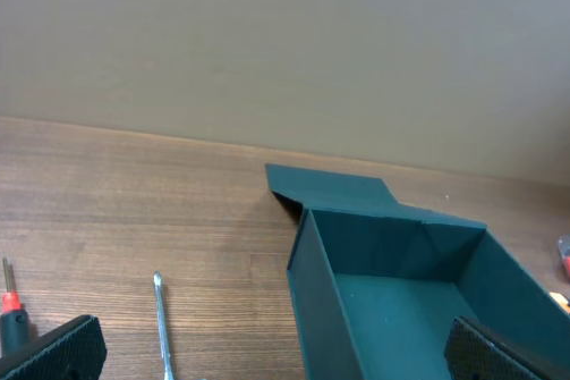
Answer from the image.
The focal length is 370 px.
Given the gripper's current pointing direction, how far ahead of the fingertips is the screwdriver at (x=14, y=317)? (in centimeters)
Roughly 12 centimeters.
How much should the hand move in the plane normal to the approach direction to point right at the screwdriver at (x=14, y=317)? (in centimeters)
You'd move 19 centimeters to the left and 11 centimeters down.
